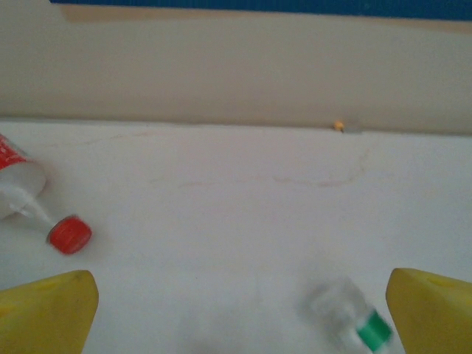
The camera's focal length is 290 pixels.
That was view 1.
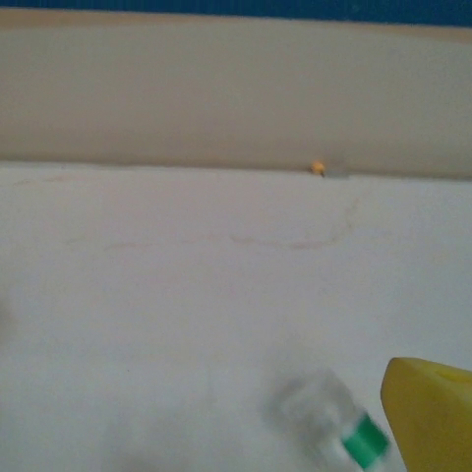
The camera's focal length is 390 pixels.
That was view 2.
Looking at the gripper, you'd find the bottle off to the right in this shot.
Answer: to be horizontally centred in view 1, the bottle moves left.
